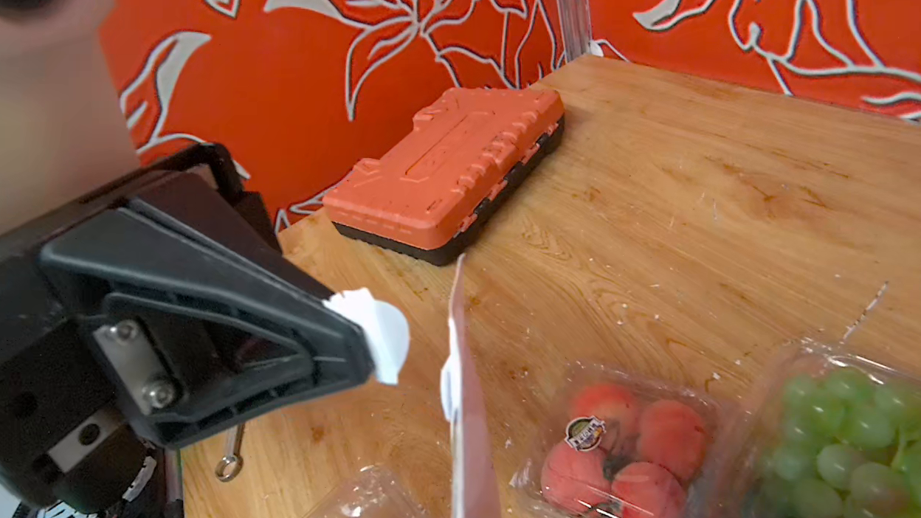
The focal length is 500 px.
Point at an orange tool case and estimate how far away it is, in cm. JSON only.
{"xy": [418, 199], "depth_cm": 52.2}
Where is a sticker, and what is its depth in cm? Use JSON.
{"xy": [585, 429], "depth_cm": 29.7}
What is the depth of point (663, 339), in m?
0.38
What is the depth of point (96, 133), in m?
0.14
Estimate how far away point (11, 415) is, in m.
0.13
